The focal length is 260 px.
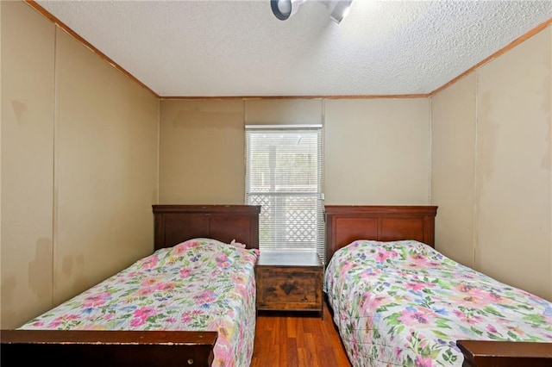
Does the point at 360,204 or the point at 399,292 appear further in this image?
the point at 360,204

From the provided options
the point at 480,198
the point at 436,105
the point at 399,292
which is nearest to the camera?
the point at 399,292

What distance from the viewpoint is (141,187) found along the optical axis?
260 cm

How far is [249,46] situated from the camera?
1852mm

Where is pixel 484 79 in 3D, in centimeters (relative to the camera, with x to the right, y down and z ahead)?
(168, -84, 207)

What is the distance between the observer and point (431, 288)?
1783 mm

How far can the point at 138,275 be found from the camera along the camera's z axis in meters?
2.06

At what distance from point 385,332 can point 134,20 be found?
2339mm

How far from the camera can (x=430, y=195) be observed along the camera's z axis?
284 centimetres

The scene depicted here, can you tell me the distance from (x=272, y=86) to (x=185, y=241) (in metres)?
1.88

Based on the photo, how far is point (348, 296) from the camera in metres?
1.99

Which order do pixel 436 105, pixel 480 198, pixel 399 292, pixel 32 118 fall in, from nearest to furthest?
pixel 32 118, pixel 399 292, pixel 480 198, pixel 436 105

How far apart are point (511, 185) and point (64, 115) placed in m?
3.05

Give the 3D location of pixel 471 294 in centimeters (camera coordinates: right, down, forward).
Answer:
(126, 71, 166)

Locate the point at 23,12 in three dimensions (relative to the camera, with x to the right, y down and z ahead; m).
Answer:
(-1.34, -0.91, 1.37)

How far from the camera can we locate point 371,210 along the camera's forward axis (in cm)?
280

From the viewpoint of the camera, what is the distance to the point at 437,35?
1718 mm

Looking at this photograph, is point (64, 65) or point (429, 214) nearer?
point (64, 65)

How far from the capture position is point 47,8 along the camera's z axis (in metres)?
1.46

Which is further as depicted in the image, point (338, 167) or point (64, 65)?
point (338, 167)

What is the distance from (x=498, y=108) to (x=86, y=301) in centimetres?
313

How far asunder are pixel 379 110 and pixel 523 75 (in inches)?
49.4

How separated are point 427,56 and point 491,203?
1251mm
